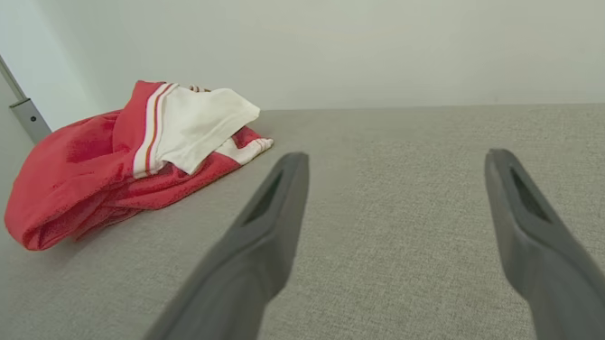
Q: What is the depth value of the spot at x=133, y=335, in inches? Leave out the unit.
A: 12.6
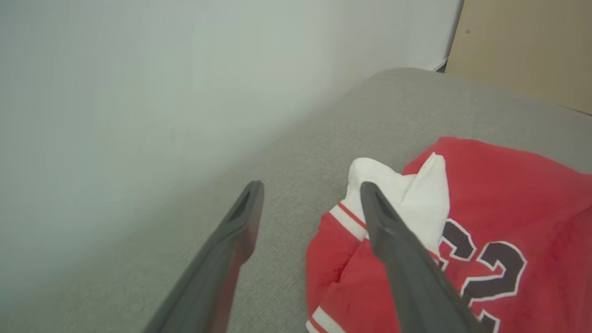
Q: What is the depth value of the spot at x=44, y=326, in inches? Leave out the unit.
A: 8.0
